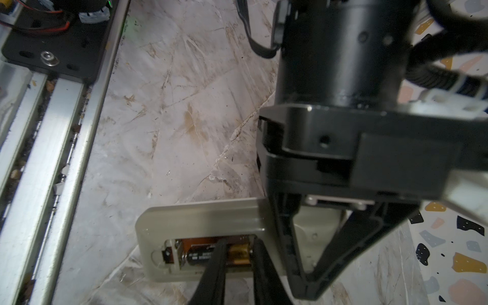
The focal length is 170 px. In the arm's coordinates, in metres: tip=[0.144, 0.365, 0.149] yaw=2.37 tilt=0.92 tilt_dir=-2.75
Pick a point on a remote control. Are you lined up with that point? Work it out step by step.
Remote control: pixel (201, 219)
Going straight down, the gripper lands at: (231, 246)
Error right in the picture: about -0.017 m
Error up in the picture: about 0.014 m
Picture right, in the arm's axes = (cos(yaw), sin(yaw)) = (cos(2.37), sin(2.37)) = (-0.717, 0.697)
Picture up, in the arm's axes = (-sin(yaw), cos(yaw)) = (-0.697, -0.717)
Move = error right * picture right + error up * picture up = -0.017 * (-0.717, 0.697) + 0.014 * (-0.697, -0.717) = (0.002, -0.022) m
Target = tip + move = (0.144, 0.365) + (0.002, -0.022) = (0.146, 0.343) m
Length of the move = sqrt(0.002^2 + (-0.022)^2) = 0.022 m
Lined up (within 0.02 m)? 0.022 >= 0.02, so no
